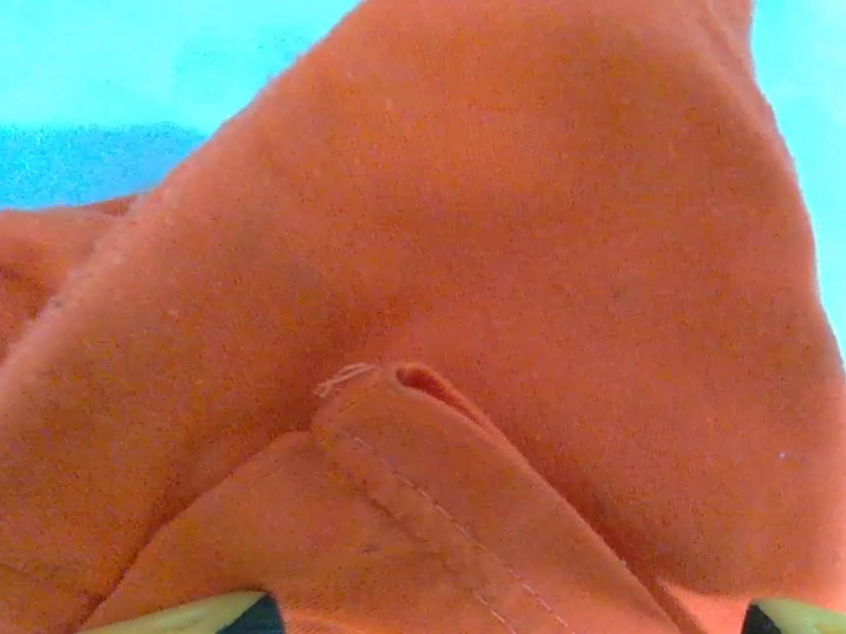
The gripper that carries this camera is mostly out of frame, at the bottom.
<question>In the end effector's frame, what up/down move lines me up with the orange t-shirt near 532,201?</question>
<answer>Up 2.2 inches</answer>
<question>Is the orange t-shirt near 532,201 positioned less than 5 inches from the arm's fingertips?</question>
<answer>Yep</answer>
